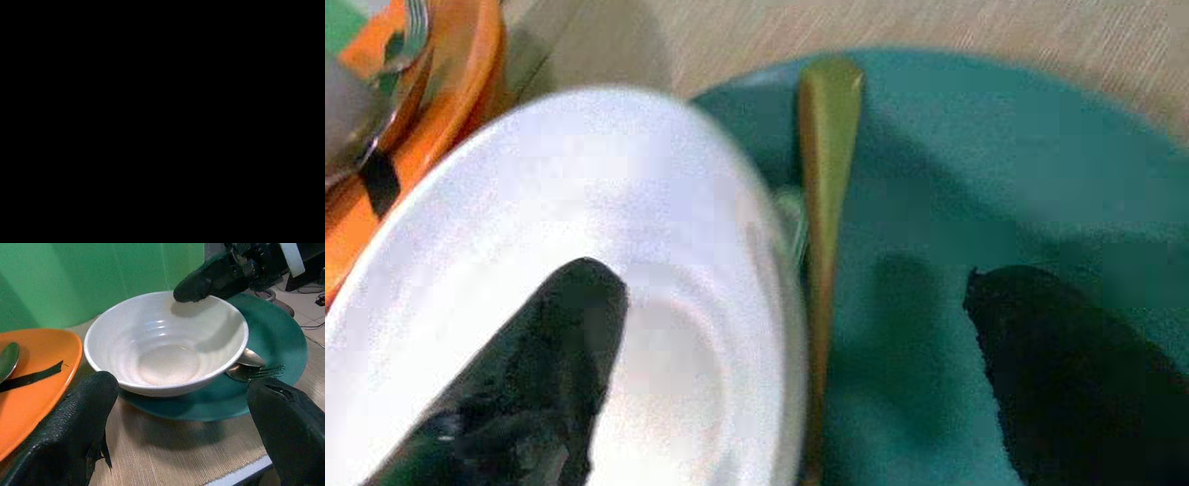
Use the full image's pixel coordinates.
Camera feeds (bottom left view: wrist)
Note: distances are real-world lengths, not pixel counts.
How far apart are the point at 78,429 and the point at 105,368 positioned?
13.8 cm

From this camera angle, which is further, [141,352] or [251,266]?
[141,352]

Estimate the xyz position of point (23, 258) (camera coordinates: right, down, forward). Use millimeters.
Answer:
(-195, -148, 287)

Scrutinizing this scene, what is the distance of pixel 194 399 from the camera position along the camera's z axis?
188mm

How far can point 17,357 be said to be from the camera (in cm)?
22.7

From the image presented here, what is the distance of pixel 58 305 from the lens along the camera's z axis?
34.1cm

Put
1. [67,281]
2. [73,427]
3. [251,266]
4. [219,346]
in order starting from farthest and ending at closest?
[67,281] → [219,346] → [251,266] → [73,427]

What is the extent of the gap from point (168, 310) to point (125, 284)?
0.153 meters

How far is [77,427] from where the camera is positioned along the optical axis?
0.063 metres

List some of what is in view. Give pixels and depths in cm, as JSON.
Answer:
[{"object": "fork", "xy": [264, 372], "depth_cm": 20.8}]

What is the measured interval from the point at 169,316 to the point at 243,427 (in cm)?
15.0

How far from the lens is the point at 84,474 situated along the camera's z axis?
6.9 cm

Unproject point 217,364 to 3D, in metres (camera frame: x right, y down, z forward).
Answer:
(0.052, 0.000, 0.204)

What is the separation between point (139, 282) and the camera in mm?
371

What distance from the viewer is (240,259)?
0.168 metres

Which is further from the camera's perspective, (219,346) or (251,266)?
(219,346)

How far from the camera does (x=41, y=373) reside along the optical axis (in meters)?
0.217

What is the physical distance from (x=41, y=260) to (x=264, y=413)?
348 millimetres
